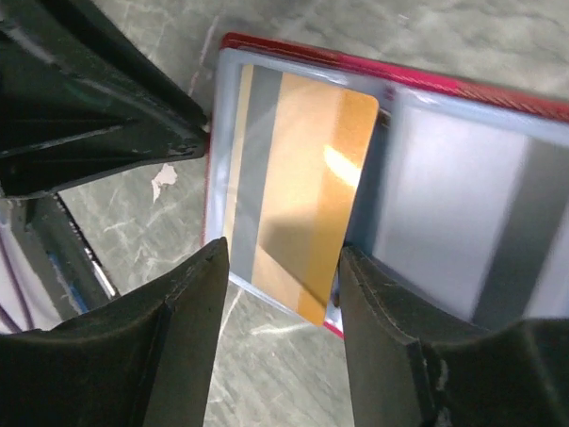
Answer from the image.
Scanning the photo from left to right, which object comes up first: the pale grey card near <493, 220> or the gold-brown credit card near <304, 192>?
Answer: the gold-brown credit card
Which half of the photo, left or right, would you crop off to get rid of the pale grey card near <493, 220>?
Answer: right
